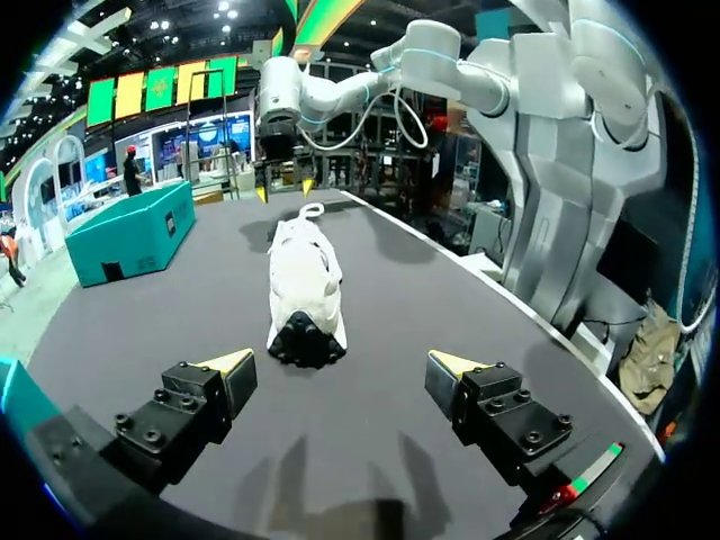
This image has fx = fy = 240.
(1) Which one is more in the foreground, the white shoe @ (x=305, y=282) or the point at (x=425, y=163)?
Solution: The white shoe @ (x=305, y=282)
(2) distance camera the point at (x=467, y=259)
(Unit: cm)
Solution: 100.6 centimetres
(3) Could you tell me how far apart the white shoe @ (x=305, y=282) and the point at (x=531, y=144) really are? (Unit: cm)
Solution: 54.4 centimetres
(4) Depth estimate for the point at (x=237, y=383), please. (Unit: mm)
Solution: 78 millimetres
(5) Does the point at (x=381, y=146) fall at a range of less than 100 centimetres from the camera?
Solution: No
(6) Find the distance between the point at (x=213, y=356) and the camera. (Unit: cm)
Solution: 23.9 centimetres
